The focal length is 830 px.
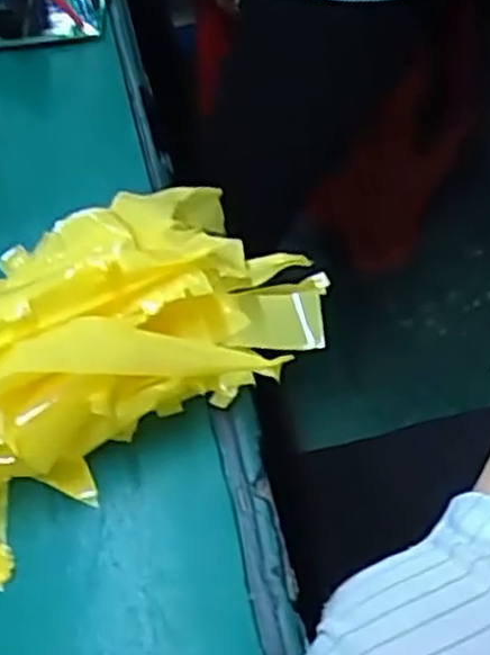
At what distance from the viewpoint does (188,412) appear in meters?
0.366

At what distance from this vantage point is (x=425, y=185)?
4.292 ft

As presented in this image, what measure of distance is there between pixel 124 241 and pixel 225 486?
0.363 feet

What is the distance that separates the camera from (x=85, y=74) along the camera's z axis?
1.669ft

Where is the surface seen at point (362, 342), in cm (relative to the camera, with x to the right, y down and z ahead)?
(17.8, 2.5, 125.6)

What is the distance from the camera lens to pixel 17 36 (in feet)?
1.663

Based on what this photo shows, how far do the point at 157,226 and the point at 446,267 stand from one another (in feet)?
3.204

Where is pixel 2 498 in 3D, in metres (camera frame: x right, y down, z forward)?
(-0.105, 0.074, 0.356)

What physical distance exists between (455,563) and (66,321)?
0.175 metres

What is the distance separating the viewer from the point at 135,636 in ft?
1.041

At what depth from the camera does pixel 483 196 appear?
4.654 feet

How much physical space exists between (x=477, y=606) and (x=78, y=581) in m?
0.162

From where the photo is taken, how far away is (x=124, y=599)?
0.325m

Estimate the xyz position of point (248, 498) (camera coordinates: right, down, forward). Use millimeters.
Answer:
(2, 72, 346)

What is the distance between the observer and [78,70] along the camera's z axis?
50.7 centimetres

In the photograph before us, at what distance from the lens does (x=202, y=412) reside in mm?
364

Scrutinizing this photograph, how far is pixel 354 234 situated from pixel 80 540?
100.0 centimetres

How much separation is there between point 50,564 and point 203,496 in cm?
6.9
